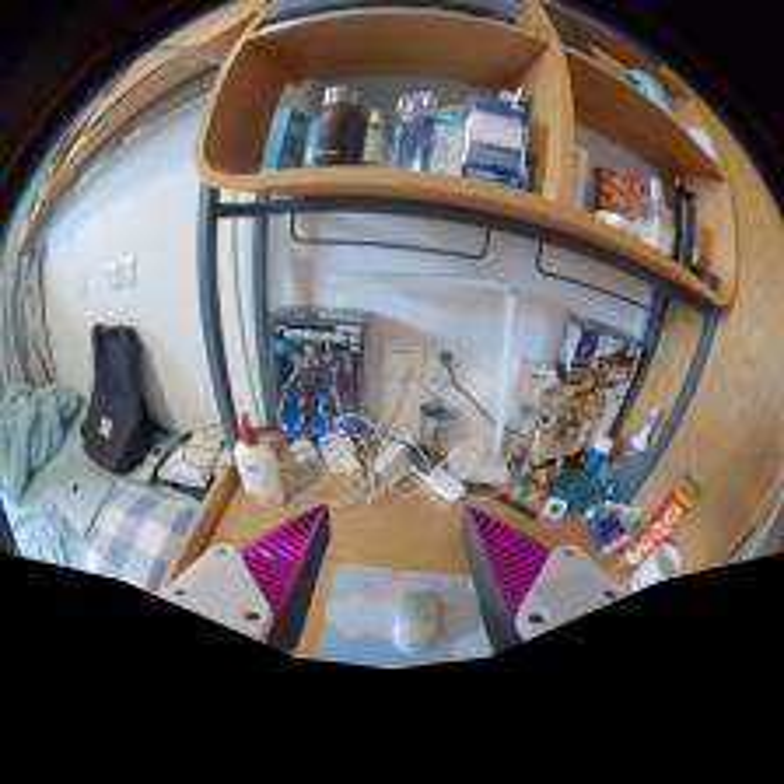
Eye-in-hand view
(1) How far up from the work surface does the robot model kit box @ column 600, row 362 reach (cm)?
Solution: 35.8 cm.
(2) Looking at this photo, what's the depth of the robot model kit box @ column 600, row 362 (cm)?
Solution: 53.0 cm.
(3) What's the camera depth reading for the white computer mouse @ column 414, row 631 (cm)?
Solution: 32.2 cm.
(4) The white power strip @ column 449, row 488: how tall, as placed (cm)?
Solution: 4.3 cm.
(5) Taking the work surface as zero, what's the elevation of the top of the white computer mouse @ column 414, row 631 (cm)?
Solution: 4.6 cm.
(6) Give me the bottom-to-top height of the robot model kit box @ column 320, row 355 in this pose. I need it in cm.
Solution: 30.2 cm.
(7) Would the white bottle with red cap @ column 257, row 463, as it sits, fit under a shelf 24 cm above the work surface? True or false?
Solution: True.
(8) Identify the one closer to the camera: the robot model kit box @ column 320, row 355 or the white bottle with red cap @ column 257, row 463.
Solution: The white bottle with red cap.
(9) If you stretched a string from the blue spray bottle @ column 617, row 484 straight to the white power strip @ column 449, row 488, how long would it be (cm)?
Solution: 42.6 cm.
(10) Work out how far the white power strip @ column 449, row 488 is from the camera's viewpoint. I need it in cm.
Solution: 57.4 cm.
